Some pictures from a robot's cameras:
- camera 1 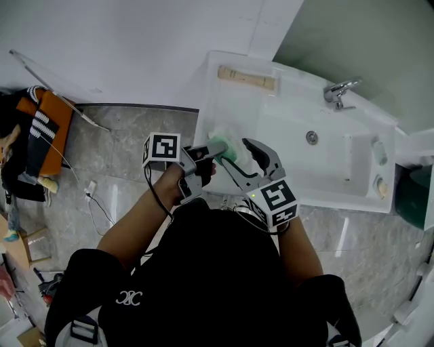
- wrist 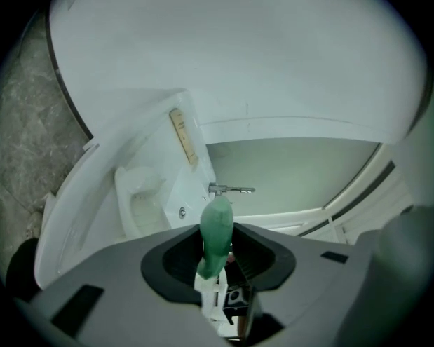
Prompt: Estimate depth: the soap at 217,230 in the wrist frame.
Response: 80 mm.

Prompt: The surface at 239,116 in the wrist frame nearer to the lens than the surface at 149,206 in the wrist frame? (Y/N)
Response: N.

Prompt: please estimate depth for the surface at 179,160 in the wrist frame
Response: 352 mm.

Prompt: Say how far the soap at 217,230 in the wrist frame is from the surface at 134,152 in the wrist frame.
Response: 200 mm.

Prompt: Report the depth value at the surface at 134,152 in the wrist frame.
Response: 169 mm.

